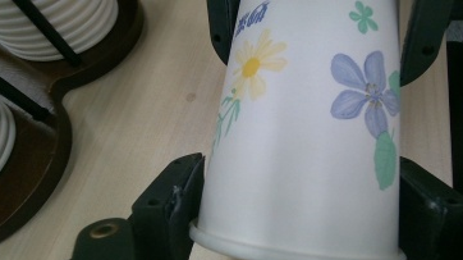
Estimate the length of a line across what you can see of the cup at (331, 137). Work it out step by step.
True size ≈ 4.3 cm
Edges: (215, 137), (399, 137)
Size in the image = 399 - 215 = 184 px
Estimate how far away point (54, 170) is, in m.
0.145
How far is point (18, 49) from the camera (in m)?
0.159
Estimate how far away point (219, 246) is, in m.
0.057
